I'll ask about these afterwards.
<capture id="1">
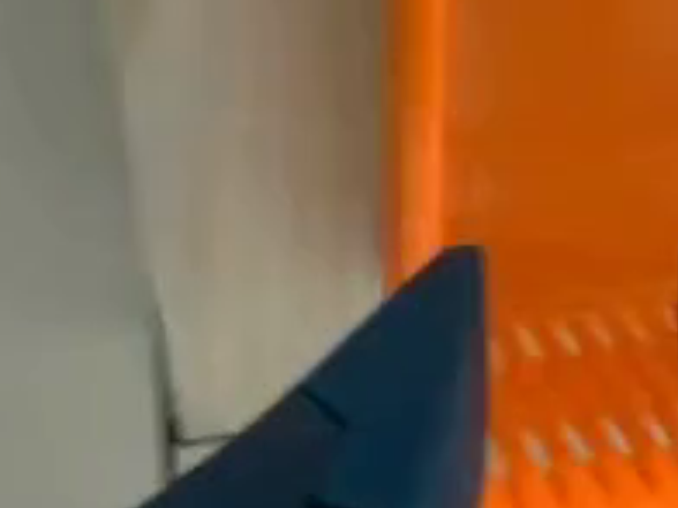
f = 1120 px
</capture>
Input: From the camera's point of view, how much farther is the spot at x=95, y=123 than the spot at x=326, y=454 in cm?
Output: 14.3
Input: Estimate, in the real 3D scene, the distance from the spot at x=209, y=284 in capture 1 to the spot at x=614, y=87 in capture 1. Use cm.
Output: 9.1
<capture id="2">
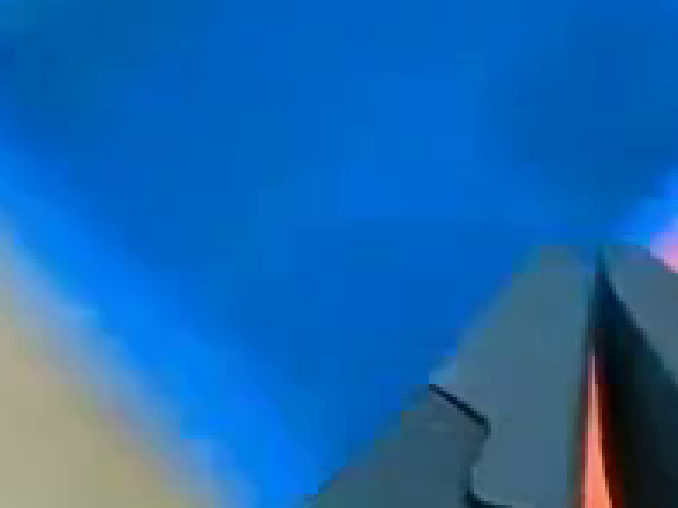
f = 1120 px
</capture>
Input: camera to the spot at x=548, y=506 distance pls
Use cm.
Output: 6.2
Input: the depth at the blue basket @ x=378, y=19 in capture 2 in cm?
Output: 26.9
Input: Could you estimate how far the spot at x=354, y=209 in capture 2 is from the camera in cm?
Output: 26.2
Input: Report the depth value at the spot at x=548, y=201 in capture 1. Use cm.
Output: 23.9
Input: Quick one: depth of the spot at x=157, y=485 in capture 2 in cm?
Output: 25.9
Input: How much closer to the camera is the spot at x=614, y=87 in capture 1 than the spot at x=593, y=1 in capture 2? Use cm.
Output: 4.3
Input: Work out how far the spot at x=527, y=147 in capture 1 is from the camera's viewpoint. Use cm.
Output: 23.3
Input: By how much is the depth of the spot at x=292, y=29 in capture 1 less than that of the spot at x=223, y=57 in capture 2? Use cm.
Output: 5.3
